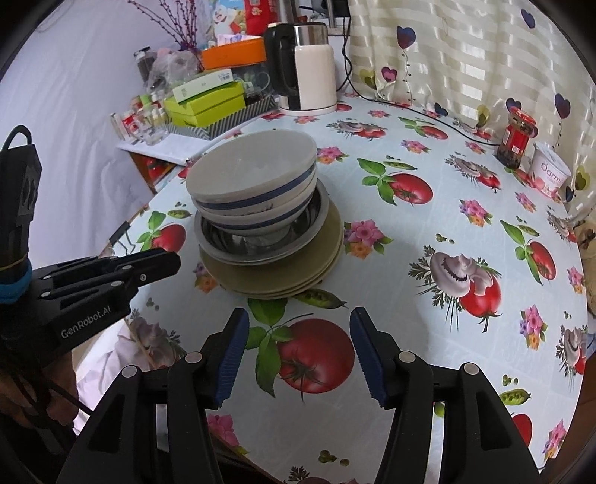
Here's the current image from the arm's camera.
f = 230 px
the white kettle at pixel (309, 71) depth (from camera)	38 cm
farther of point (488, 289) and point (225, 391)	point (488, 289)
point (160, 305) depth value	23 cm
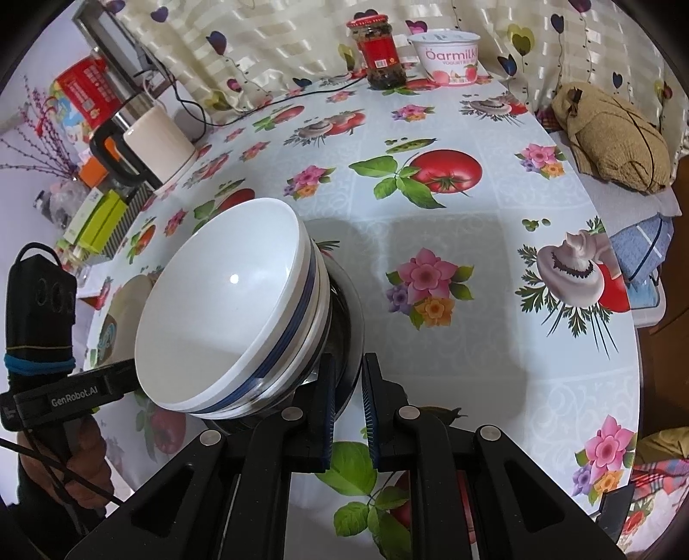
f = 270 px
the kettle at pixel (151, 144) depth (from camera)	38 cm
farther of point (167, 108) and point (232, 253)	point (167, 108)
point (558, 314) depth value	13 cm
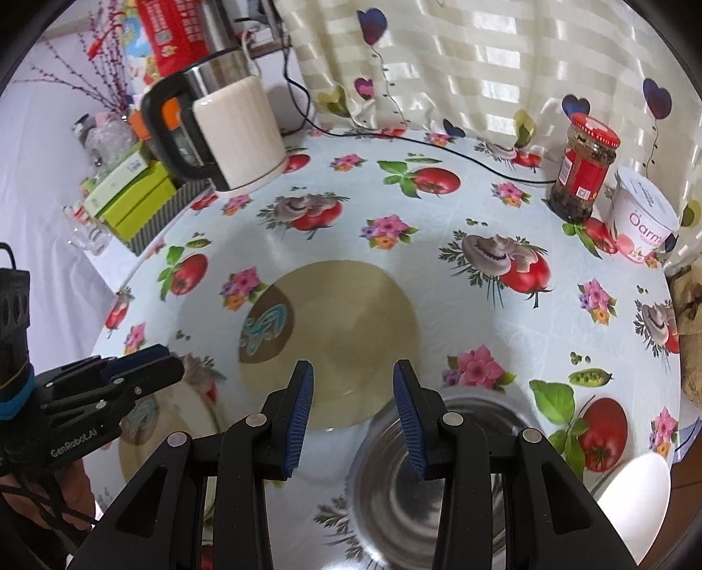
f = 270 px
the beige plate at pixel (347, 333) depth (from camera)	22 cm
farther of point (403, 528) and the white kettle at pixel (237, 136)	the white kettle at pixel (237, 136)
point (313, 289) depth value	24 cm
